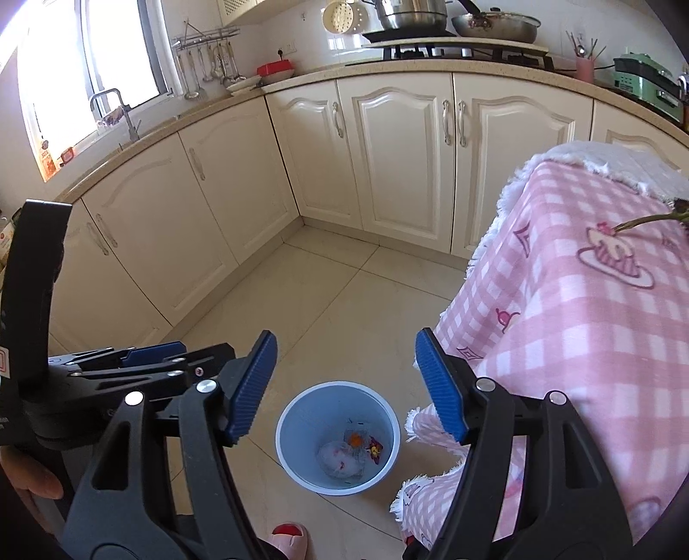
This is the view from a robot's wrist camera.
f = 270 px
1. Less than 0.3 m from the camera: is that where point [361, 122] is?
No.
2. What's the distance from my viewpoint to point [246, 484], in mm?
545
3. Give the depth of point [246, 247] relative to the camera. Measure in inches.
46.9
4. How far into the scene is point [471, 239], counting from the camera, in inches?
34.9
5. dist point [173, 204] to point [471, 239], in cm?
110.7
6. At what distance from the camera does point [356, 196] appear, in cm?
109.4
